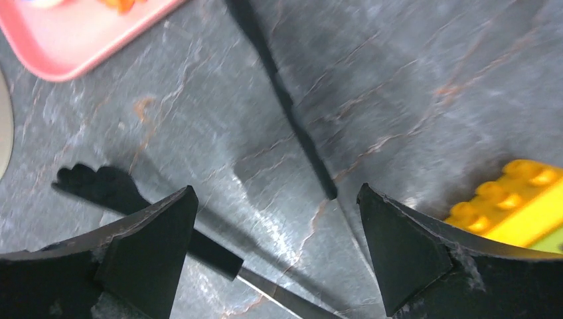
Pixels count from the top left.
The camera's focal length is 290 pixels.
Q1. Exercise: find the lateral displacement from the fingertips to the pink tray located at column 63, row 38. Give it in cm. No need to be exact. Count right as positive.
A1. -14

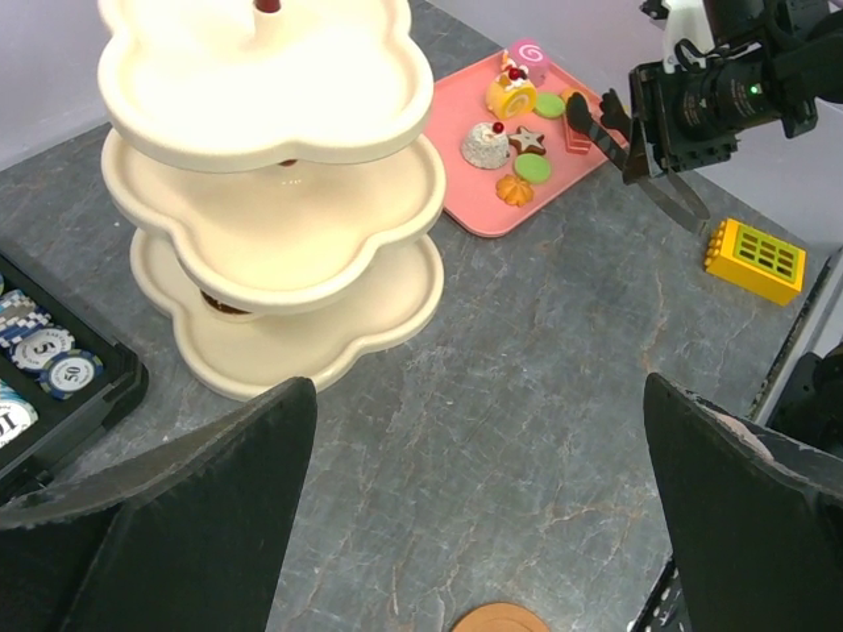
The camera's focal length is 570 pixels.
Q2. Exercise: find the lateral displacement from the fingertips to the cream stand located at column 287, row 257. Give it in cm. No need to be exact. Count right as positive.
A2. -13

